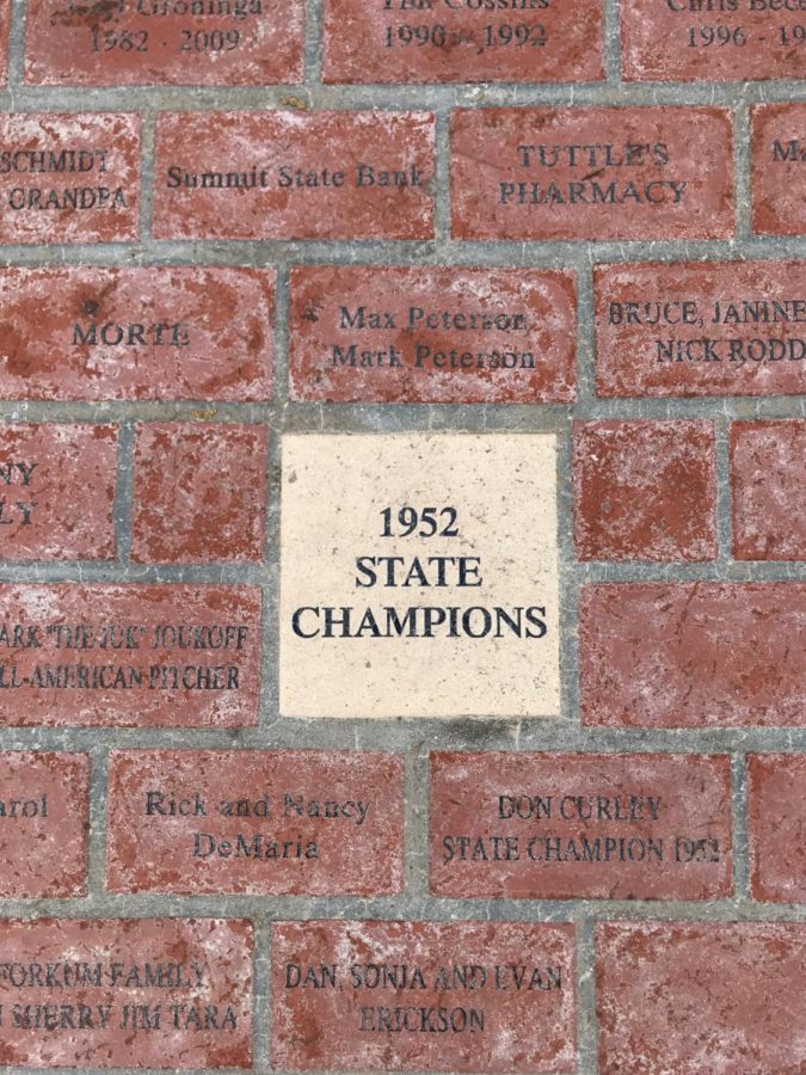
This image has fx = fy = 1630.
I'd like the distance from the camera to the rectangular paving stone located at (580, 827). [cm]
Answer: 110 cm
